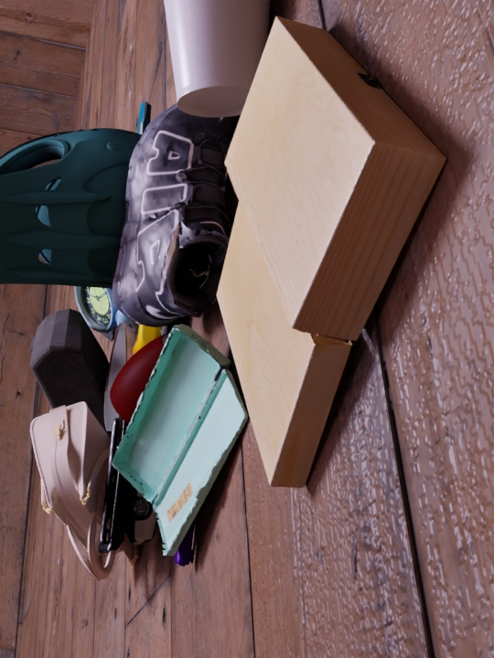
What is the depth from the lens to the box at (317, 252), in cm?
59.9
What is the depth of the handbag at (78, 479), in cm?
105.1
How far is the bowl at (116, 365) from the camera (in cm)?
110.3
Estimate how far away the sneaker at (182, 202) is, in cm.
83.0
